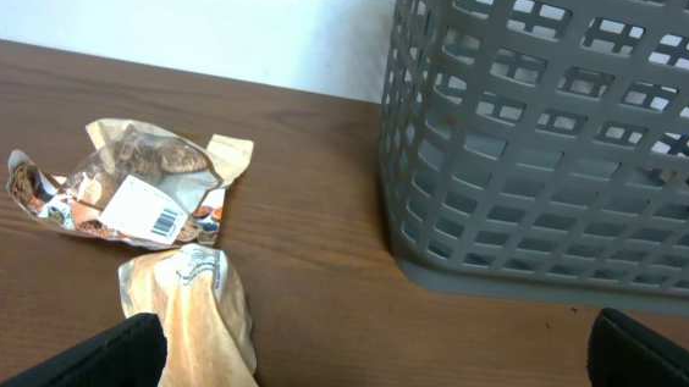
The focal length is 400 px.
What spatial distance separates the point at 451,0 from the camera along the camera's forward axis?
201mm

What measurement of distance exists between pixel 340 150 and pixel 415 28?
22.8 centimetres

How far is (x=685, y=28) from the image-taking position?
0.561 ft

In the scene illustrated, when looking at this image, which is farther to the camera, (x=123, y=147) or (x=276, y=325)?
(x=123, y=147)

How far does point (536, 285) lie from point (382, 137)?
192 mm

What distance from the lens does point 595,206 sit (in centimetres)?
24.2

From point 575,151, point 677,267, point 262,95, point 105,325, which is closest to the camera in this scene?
point 575,151

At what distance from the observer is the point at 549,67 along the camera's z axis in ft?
0.606

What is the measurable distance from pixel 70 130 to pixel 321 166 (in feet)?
0.853

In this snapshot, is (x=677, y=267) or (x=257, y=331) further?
(x=677, y=267)

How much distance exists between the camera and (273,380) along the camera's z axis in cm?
23.7

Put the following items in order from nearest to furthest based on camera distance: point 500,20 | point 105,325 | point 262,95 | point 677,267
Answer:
point 500,20, point 105,325, point 677,267, point 262,95

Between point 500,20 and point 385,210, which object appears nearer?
point 500,20

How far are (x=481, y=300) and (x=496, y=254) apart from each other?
0.212ft

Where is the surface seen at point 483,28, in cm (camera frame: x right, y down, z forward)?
(6.6, -7.9, 18.8)

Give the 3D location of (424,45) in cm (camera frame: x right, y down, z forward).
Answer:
(4.9, -9.1, 24.4)

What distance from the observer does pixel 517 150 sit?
0.709 ft

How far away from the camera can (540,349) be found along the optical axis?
0.956ft

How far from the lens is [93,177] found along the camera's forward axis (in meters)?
0.275

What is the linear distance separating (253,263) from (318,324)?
73 millimetres

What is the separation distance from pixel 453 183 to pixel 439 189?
12 millimetres

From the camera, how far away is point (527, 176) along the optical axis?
0.227 meters

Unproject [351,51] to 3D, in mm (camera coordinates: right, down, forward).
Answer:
(10, -203, 571)
